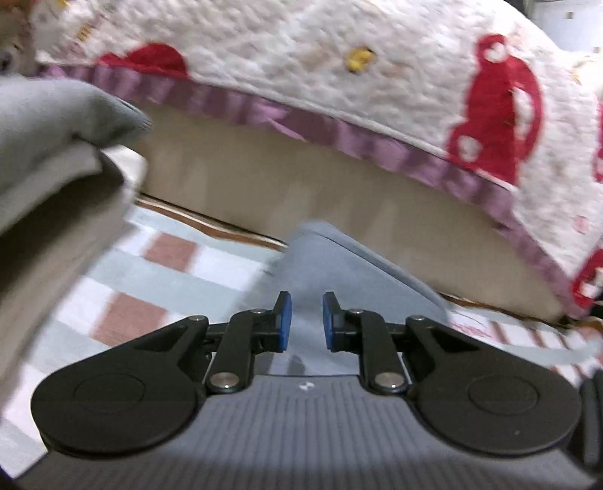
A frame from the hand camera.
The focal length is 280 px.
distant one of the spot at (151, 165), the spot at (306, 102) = The spot at (151, 165)
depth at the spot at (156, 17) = 270 millimetres
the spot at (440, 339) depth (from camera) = 83 millimetres
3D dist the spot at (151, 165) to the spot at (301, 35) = 306 millimetres
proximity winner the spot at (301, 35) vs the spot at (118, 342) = The spot at (118, 342)
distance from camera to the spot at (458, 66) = 302 millimetres
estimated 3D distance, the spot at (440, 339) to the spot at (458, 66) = 392 millimetres
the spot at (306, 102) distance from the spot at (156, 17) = 268 millimetres
